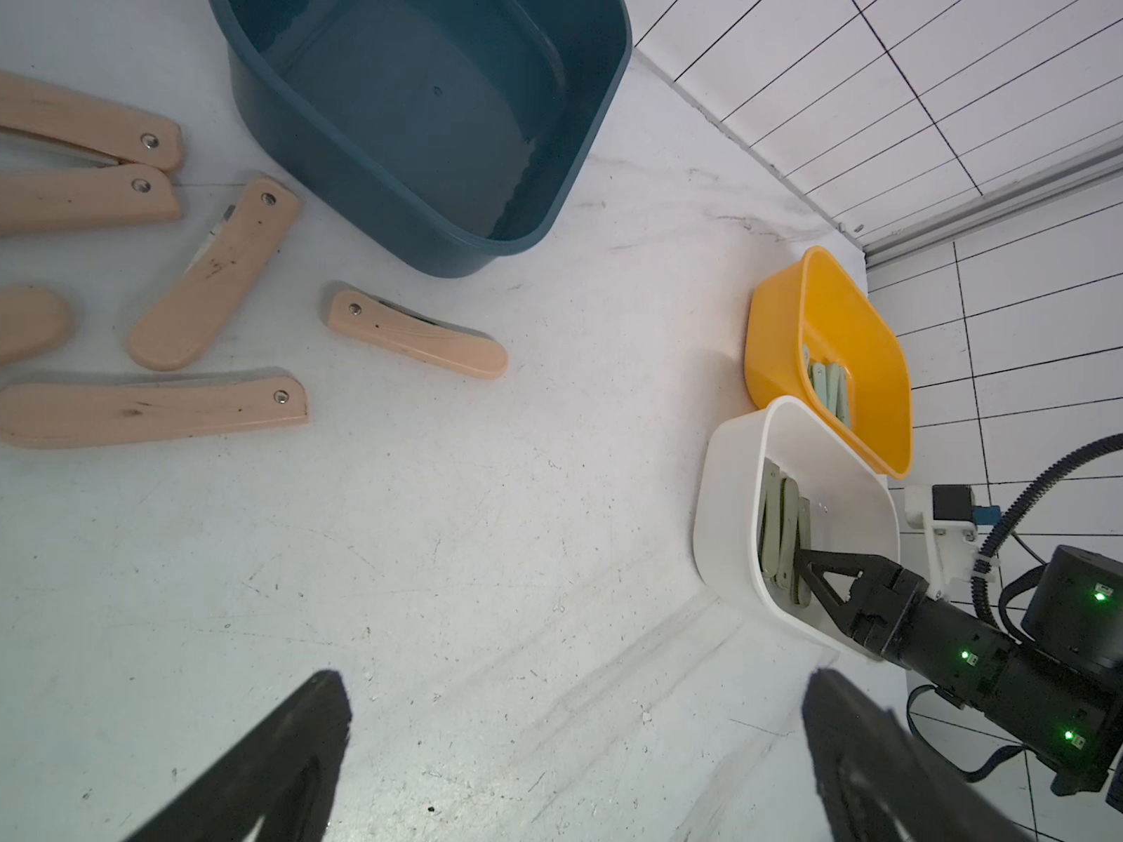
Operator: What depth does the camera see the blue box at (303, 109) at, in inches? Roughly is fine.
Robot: Maybe 7 inches.
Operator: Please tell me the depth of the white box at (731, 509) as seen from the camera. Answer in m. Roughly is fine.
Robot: Around 0.35 metres.
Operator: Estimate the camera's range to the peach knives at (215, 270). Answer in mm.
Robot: Maybe 204 millimetres.
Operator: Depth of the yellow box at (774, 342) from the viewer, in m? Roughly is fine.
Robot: 0.42 metres from the camera.
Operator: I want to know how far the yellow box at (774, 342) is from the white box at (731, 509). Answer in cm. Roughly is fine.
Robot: Somewhere around 16 centimetres.
